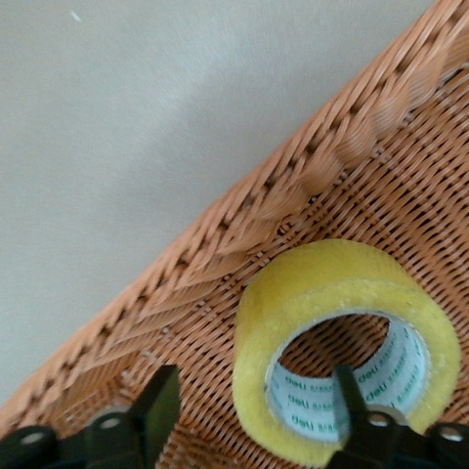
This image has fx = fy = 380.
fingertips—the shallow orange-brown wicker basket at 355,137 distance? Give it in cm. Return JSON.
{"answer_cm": 11.1}

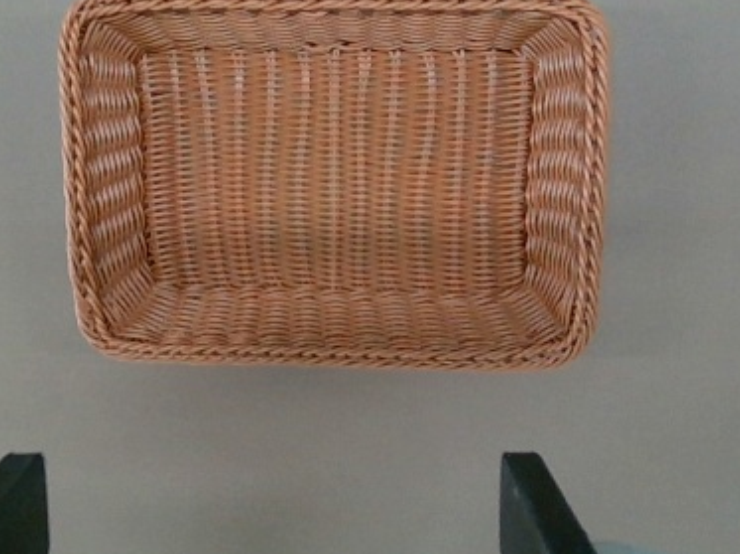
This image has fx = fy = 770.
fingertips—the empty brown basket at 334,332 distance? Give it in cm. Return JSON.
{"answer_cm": 37.5}

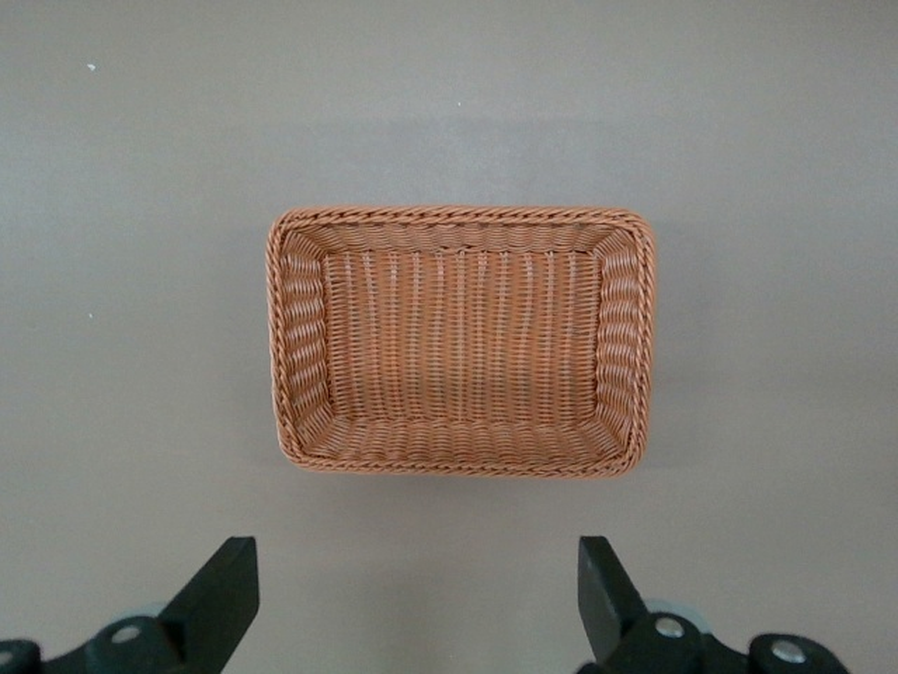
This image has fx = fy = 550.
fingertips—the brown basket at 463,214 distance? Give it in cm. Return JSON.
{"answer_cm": 35.6}

